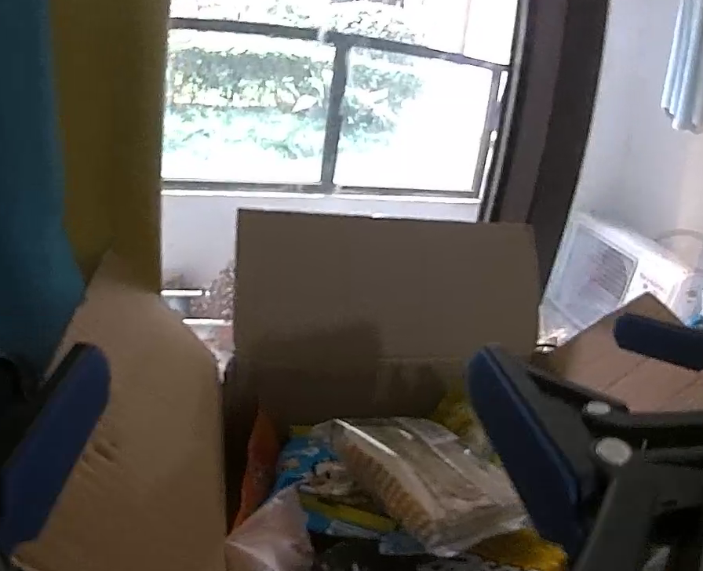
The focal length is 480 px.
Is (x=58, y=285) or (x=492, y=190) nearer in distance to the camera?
(x=58, y=285)

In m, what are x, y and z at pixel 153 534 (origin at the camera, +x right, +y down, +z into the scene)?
(-0.075, 0.103, 0.163)

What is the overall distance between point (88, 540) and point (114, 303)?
0.135 m

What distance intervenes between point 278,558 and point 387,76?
189.3 centimetres

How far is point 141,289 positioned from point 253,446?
0.416 ft

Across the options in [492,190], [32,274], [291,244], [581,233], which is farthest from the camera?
[581,233]

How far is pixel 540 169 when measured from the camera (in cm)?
40.7

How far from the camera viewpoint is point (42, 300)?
0.194 metres

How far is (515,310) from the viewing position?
395mm

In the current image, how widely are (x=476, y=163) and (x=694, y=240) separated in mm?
1143

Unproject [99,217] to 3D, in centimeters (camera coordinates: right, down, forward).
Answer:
(-12.6, -3.2, 21.6)

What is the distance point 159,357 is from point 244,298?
9.8cm

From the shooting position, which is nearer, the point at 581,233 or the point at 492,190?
the point at 492,190

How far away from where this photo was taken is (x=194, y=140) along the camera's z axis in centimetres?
164.3

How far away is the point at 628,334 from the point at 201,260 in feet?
5.800

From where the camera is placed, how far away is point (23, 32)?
12.5 cm

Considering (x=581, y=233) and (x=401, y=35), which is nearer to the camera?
(x=401, y=35)

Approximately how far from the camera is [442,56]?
6.059 ft

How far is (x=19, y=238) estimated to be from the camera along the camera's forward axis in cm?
17.0

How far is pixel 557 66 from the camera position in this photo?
1.192 ft

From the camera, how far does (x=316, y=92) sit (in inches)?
67.87

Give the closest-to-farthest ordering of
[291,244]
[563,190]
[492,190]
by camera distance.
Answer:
[291,244] → [563,190] → [492,190]

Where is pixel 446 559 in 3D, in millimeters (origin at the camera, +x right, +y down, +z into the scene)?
(61, 164, 251)
